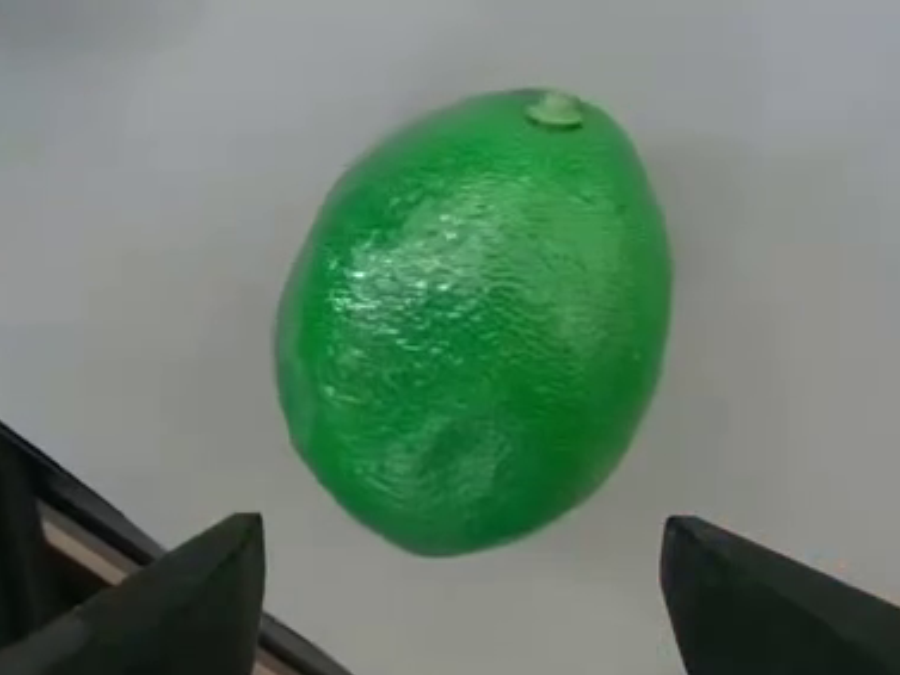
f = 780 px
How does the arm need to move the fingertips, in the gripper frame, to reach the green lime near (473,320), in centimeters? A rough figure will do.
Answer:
right: 0 cm; up: 3 cm; forward: 1 cm
